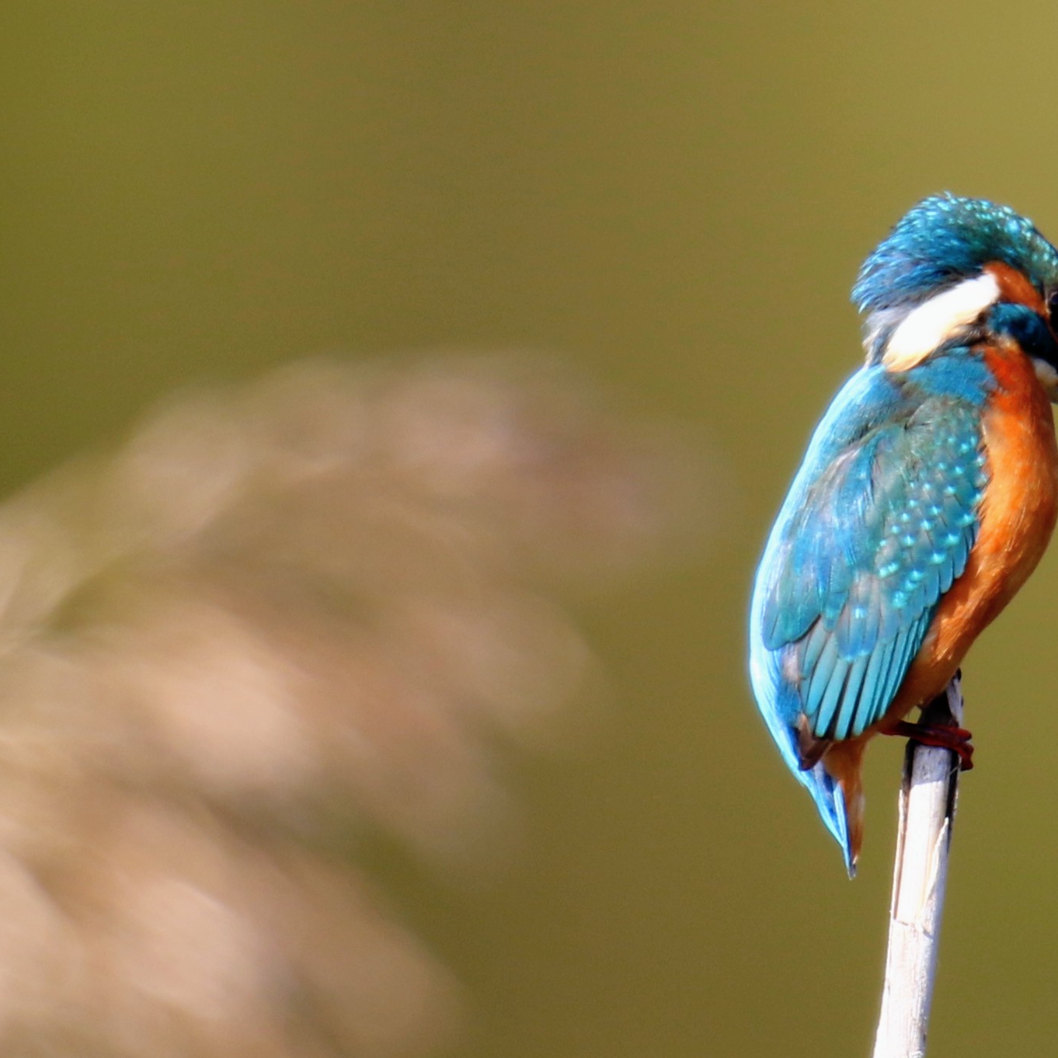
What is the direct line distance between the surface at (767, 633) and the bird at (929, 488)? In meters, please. around 0.036 m
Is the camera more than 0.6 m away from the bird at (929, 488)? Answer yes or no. no
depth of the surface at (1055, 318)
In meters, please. around 0.421 m
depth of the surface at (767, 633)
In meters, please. around 0.400 m
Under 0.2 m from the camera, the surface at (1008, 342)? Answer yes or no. no
